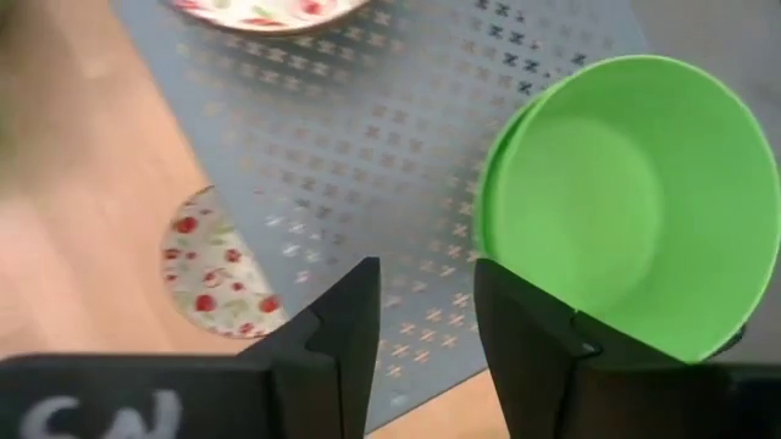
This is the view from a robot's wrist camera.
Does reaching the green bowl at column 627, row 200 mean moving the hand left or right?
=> right
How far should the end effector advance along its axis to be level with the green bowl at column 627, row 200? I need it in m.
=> 0.084
